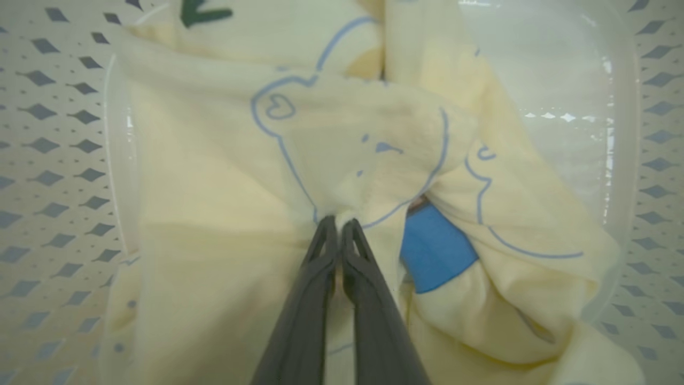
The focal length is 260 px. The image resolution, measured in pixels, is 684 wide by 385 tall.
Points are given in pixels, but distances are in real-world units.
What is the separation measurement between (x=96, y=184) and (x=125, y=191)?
12mm

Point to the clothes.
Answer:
(342, 138)

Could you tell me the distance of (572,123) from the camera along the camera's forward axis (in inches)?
5.03

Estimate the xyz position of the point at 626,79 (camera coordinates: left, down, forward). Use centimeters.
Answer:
(-12.5, -4.7, 10.9)

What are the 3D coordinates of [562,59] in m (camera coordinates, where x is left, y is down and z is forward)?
(-0.109, -0.063, 0.125)

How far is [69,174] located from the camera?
106 mm

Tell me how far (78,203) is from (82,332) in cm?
5.6

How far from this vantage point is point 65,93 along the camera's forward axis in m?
0.099

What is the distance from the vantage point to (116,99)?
0.116 metres

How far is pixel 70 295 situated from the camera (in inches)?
4.14

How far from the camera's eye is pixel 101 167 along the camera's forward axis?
0.388ft

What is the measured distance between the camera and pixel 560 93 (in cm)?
12.8

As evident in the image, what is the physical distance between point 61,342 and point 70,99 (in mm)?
99

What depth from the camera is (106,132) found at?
0.118 metres

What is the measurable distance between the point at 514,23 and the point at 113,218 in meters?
0.216
